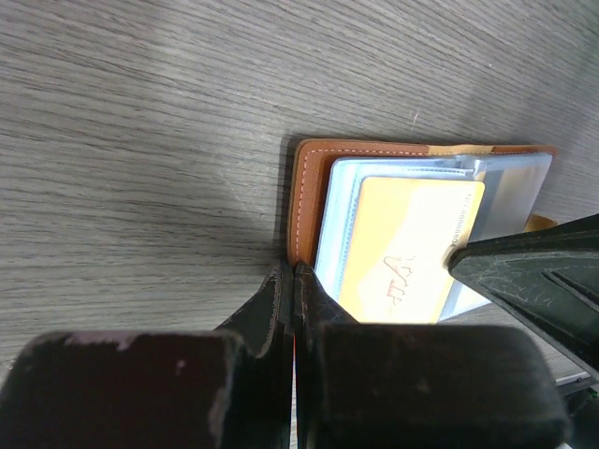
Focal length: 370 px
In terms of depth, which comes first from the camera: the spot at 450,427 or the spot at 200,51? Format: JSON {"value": "spot at 450,427"}
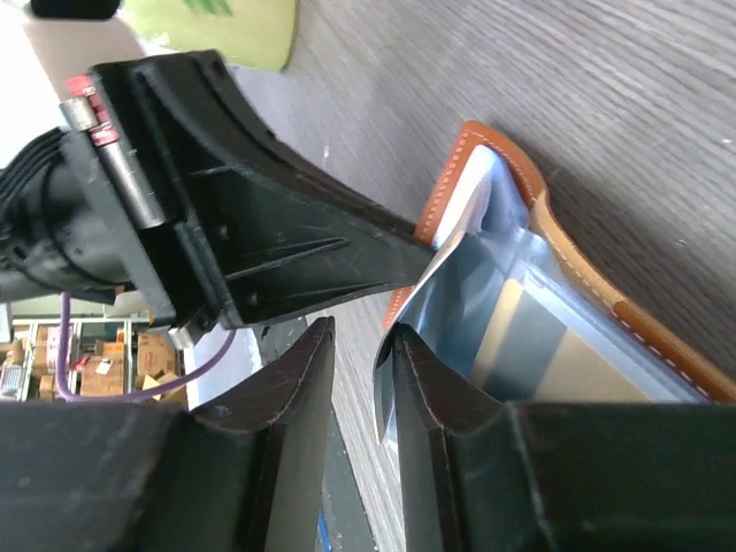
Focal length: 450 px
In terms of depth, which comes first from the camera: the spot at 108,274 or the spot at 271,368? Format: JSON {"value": "spot at 271,368"}
